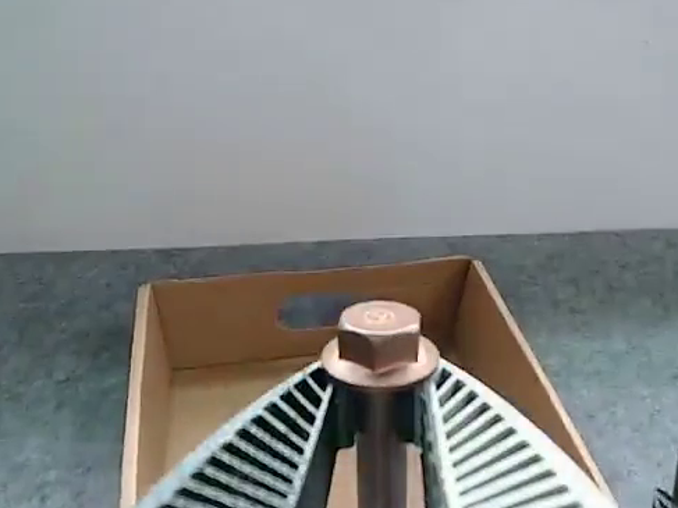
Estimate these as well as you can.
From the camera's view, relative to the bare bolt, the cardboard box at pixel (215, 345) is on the left.
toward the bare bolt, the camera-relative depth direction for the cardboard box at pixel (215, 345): closer
